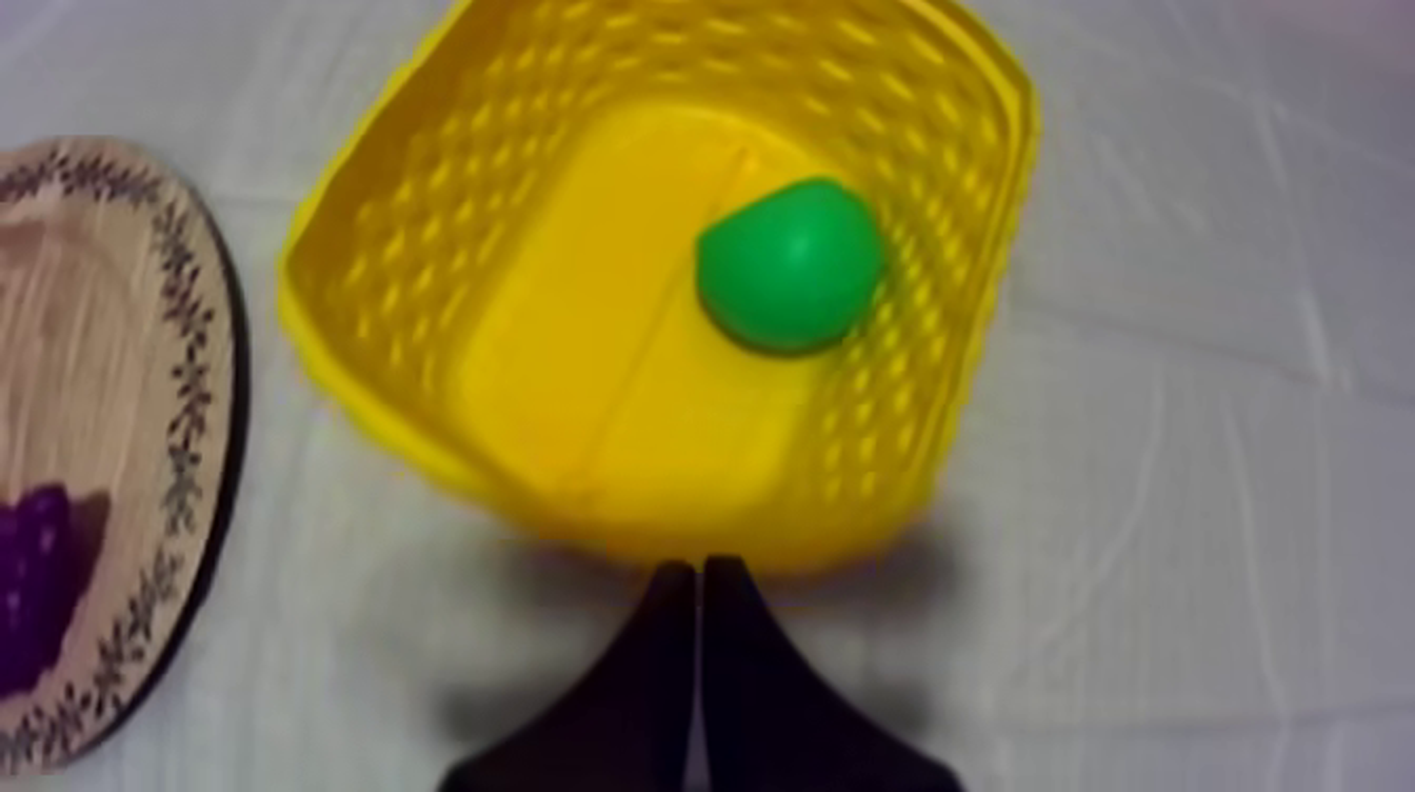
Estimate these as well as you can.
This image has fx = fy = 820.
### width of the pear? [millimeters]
Width-wise, the pear comes in at 66 mm.

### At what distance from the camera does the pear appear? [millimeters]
Seen from the camera, the pear lies at a depth of 262 mm.

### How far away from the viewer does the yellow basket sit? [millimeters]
From the viewpoint of this photo, the yellow basket is 231 mm away.

